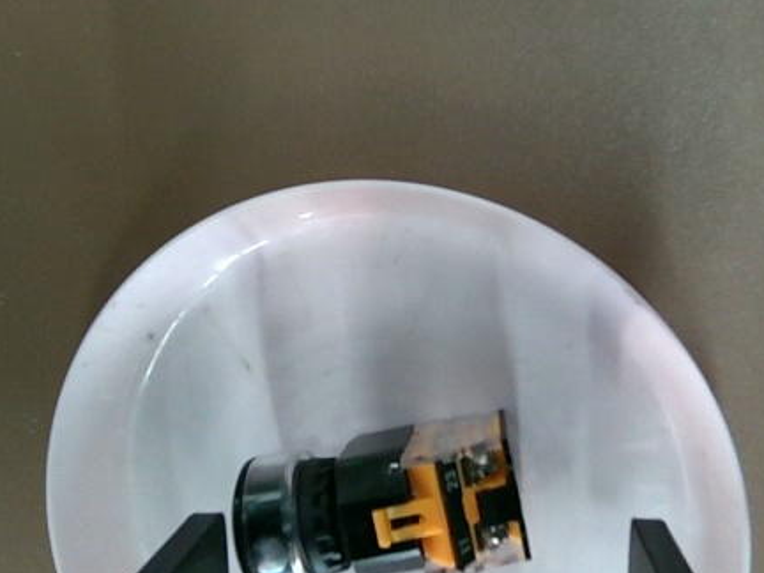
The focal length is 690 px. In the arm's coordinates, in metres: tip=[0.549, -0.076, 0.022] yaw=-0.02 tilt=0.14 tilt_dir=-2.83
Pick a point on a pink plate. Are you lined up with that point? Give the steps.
Pink plate: at (195, 352)
Going straight down, the gripper lands at: (435, 534)
Gap right in the picture ≈ -0.070 m
Gap up in the picture ≈ 0.038 m
Picture right, in the arm's axes = (cos(yaw), sin(yaw)) = (cos(-0.02), sin(-0.02)) = (1.000, -0.020)
Picture up, in the arm's axes = (-sin(yaw), cos(yaw)) = (0.020, 1.000)
Move = gap right × picture right + gap up × picture up = -0.070 × (1.000, -0.020) + 0.038 × (0.020, 1.000) = (-0.069, 0.039) m
New position = tip + move = (0.549, -0.076) + (-0.069, 0.039) = (0.480, -0.037) m
Length of the move = √((-0.069)² + 0.039²) = 0.079 m
Lined up (within 0.02 m)? 0.079 ≥ 0.02, so no
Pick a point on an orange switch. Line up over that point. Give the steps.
Orange switch: at (388, 513)
Going straight down, the gripper lands at: (435, 534)
Gap right in the picture ≈ -0.007 m
Gap up in the picture ≈ 0.012 m
Picture right, in the arm's axes = (cos(yaw), sin(yaw)) = (cos(-0.02), sin(-0.02)) = (1.000, -0.020)
Picture up, in the arm's axes = (-sin(yaw), cos(yaw)) = (0.020, 1.000)
Move = gap right × picture right + gap up × picture up = -0.007 × (1.000, -0.020) + 0.012 × (0.020, 1.000) = (-0.007, 0.012) m
New position = tip + move = (0.549, -0.076) + (-0.007, 0.012) = (0.542, -0.064) m
Length of the move = √((-0.007)² + 0.012²) = 0.014 m
Already lined up (within 0.02 m)? 0.014 < 0.02, so yes
